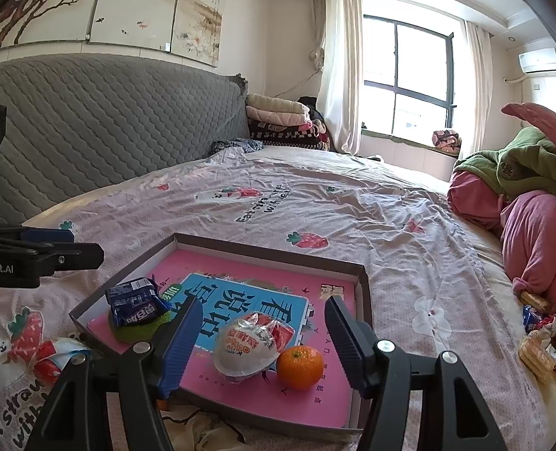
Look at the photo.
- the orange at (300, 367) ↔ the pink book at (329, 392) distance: 4.1 centimetres
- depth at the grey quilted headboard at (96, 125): 60.4 centimetres
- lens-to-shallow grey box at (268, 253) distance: 33.6 centimetres
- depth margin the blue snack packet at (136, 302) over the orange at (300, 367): 2.9 centimetres
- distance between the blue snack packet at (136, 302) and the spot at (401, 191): 82.3 centimetres
